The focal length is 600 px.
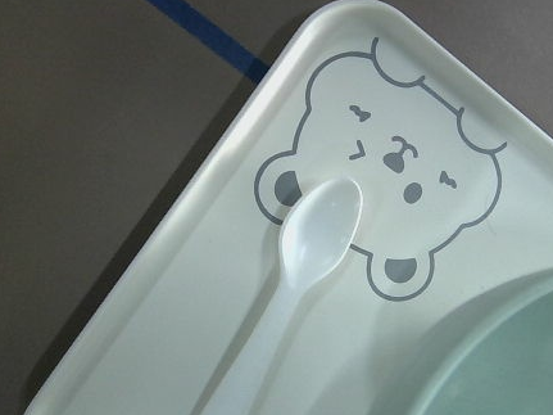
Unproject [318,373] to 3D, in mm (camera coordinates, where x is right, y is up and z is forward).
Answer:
(20, -80, 289)

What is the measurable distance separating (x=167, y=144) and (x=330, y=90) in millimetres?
78

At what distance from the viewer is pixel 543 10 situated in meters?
0.291

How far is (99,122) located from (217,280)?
0.087 meters

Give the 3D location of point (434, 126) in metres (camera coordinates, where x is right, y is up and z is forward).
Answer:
(0.076, 0.039, 0.286)

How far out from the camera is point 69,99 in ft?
0.854

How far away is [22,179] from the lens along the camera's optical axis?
10.27 inches

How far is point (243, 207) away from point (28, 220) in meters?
0.093

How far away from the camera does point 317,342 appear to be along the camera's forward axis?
0.943ft

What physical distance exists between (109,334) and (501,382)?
0.169m

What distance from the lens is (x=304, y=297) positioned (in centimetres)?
28.3

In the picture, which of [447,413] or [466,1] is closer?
[447,413]

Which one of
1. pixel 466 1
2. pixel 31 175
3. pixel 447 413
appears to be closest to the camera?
pixel 447 413

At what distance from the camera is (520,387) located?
0.179 meters

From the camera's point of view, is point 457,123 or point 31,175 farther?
point 457,123

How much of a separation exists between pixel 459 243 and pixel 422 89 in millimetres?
79

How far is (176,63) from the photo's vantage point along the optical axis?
265 mm

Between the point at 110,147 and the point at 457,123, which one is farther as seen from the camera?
the point at 457,123

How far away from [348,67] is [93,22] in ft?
0.375

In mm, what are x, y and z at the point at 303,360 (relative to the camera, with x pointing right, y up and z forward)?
(13, -73, 287)

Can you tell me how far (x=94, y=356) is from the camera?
0.883 feet

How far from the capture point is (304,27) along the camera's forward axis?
0.850 ft

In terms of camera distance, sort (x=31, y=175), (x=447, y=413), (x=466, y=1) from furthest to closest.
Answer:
(x=466, y=1) > (x=31, y=175) > (x=447, y=413)
